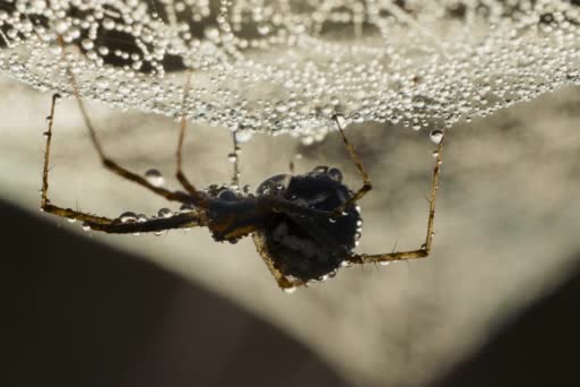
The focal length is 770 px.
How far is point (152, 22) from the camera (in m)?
0.02
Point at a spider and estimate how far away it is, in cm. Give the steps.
Position in the image: (271, 216)
Edges: (44, 175), (431, 240)
Size in the image = √((431 − 44)² + (240 − 175)²) = 392 px
Actual size ≈ 1.4 cm
Depth = focal length × actual size / size in the image = 770 × 1.4 / 392 = 2.8 cm
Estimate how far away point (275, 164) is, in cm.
3.8
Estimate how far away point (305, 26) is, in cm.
2.2
